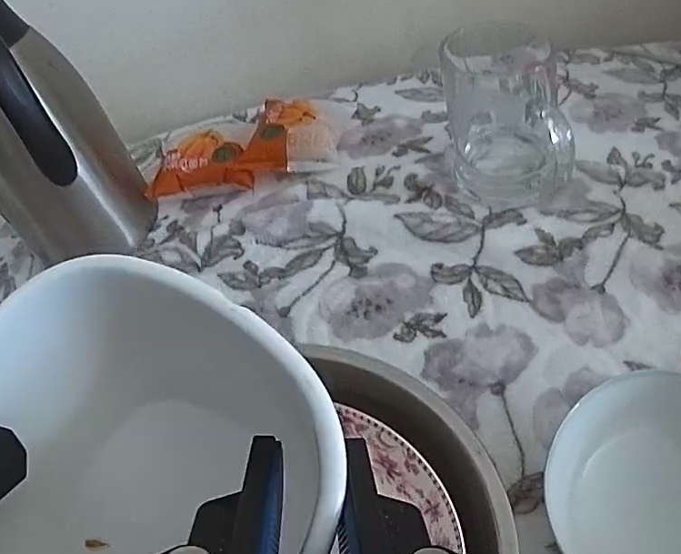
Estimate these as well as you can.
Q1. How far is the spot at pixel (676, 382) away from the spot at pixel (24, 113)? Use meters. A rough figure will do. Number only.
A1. 0.40

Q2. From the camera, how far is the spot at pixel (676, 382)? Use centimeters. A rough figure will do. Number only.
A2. 23

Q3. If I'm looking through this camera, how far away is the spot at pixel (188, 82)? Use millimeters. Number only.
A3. 577

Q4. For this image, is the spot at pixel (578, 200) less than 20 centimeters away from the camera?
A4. Nope.

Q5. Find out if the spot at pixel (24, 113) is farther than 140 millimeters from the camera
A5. Yep.

